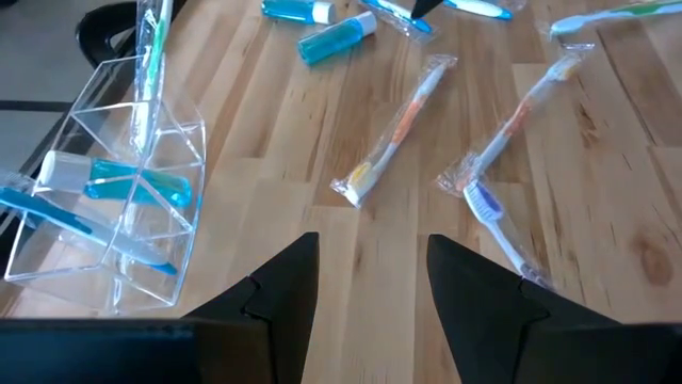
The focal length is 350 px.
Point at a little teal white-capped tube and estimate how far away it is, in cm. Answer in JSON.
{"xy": [339, 36], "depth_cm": 36.5}
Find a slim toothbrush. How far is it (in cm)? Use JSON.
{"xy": [366, 174], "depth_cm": 27.1}
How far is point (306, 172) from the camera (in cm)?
29.5
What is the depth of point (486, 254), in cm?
24.0
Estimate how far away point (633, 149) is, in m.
0.27
